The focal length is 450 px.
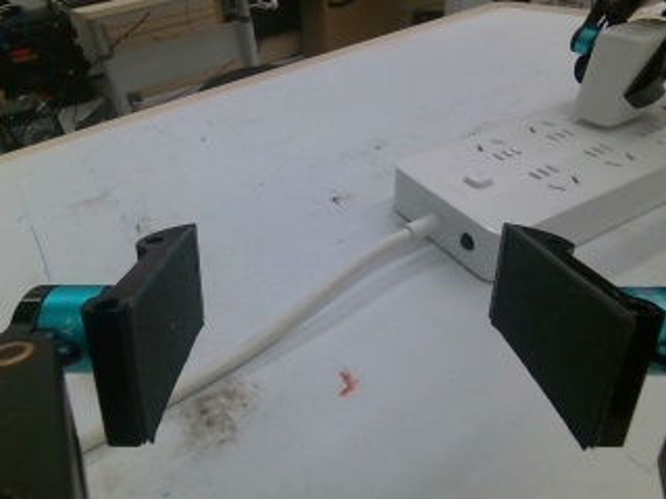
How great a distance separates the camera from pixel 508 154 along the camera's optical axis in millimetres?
263

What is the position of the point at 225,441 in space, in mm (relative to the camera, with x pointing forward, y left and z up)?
(168, 41, -73)

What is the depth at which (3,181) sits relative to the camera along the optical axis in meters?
0.346

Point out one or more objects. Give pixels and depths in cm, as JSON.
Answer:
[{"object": "charger", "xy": [623, 69], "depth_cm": 25.8}, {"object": "small red scrap", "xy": [348, 381], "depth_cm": 18.6}]

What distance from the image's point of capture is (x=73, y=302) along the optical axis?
0.265 feet

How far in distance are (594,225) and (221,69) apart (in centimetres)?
188.1

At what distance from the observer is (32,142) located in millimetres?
1365

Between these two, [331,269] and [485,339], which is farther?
[331,269]

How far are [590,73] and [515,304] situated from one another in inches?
9.02

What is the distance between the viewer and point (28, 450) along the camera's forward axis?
4.7 cm

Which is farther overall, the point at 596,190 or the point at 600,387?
the point at 596,190

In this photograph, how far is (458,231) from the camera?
22.7cm

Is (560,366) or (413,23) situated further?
(413,23)

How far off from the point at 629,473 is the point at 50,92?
272.3 cm

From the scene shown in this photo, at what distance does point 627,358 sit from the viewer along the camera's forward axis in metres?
0.072

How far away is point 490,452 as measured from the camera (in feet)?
0.529

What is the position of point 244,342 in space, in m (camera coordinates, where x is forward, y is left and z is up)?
(0.203, 0.040, -0.042)

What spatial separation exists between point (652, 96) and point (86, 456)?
0.333m
